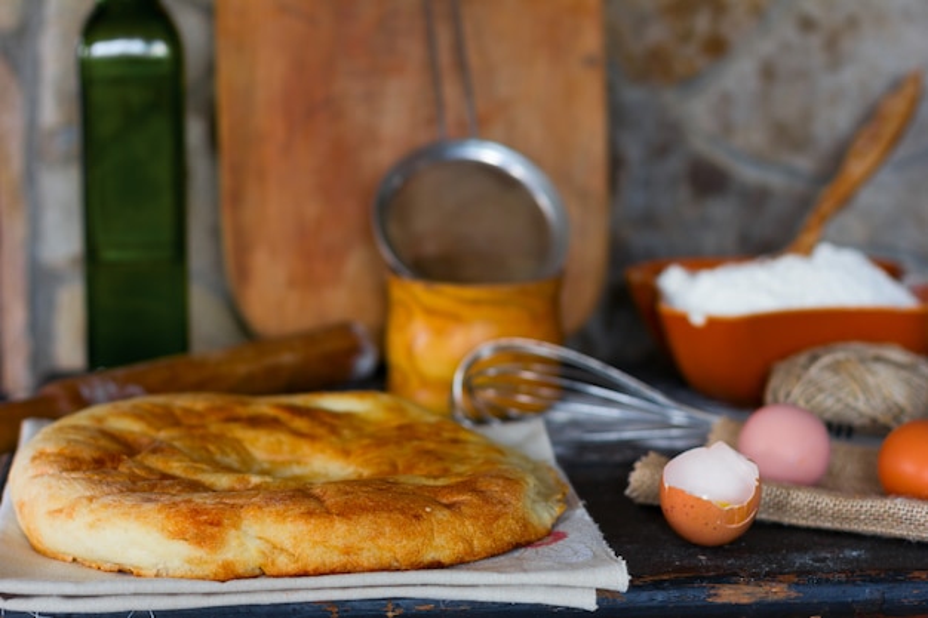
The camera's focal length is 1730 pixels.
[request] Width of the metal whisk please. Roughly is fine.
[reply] ~5 cm
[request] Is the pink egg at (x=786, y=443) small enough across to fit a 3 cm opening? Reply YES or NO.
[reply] NO
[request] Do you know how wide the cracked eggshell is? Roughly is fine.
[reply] ~5 cm
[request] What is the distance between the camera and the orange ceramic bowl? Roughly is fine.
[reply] ~98 cm
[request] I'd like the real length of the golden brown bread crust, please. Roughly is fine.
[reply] ~25 cm
